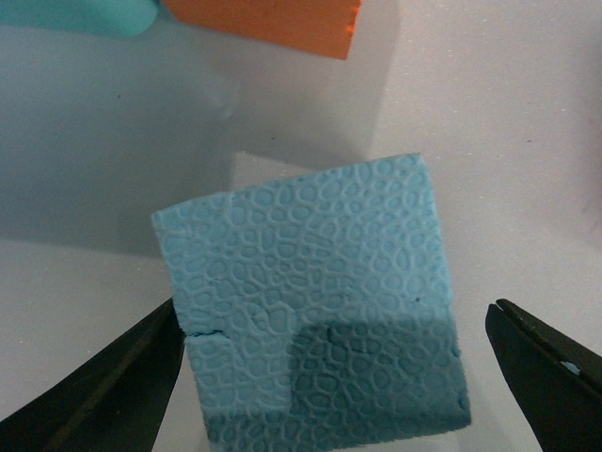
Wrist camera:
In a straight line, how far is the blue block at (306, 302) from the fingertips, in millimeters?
approximately 27 millimeters
